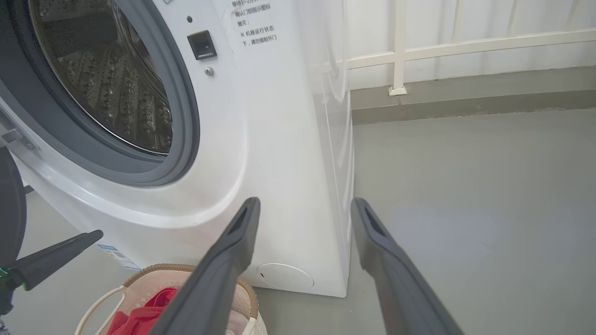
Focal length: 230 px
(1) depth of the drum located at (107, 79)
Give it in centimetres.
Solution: approximately 46.6 centimetres
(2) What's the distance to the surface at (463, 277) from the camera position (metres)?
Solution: approximately 0.390 metres
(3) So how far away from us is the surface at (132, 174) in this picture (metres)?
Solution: approximately 0.323 metres
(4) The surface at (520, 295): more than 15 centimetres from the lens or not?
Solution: yes
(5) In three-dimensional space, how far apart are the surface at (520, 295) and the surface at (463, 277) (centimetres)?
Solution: approximately 8.0 centimetres
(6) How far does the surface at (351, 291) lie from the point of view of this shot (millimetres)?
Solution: approximately 411 millimetres
